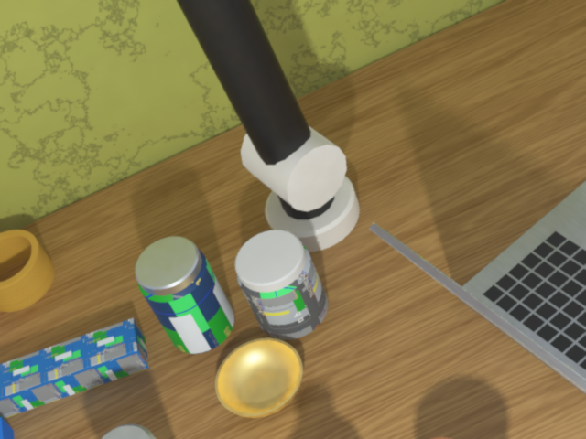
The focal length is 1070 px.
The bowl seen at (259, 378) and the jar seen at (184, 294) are 12.4 cm apart.
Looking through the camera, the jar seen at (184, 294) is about 112.3 cm away.
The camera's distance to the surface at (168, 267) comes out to 112.9 cm.
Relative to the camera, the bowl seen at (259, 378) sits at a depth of 115.3 cm.
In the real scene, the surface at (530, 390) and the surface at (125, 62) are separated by 62.9 cm, point to point.
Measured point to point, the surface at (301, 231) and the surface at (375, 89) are 27.6 cm apart.
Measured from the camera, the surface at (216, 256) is 129.3 cm away.
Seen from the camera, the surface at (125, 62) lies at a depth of 132.3 cm.
